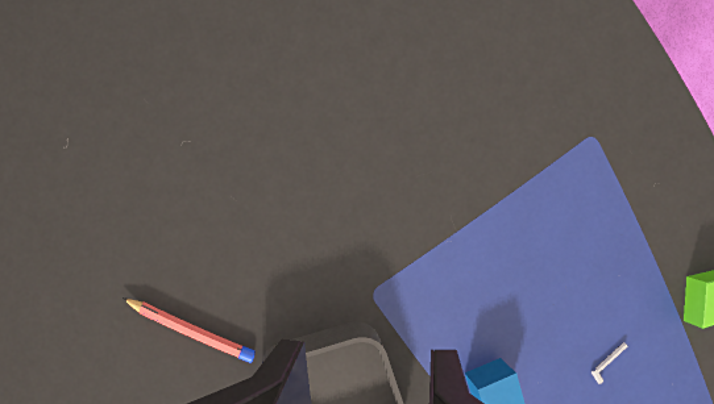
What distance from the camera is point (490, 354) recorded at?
1.375 ft

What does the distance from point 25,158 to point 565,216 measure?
0.48 meters

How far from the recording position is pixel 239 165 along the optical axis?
15.00 inches

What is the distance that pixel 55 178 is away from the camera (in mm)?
364

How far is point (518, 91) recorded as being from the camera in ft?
1.31

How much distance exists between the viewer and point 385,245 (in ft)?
1.31

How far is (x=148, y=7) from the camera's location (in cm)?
36.0

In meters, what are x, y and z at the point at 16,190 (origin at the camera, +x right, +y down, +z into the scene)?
(-0.297, -0.005, 0.361)

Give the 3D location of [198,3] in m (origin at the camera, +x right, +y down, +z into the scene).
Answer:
(-0.133, -0.157, 0.365)

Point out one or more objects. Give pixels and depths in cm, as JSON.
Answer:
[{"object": "hex key", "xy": [606, 362], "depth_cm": 42.9}, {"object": "tray", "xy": [351, 402], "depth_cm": 40.5}, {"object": "pencil", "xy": [192, 330], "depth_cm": 37.8}, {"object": "block", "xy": [495, 386], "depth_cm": 38.4}]

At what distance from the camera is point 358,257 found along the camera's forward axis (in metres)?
0.40

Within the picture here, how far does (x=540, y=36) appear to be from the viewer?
0.40 meters
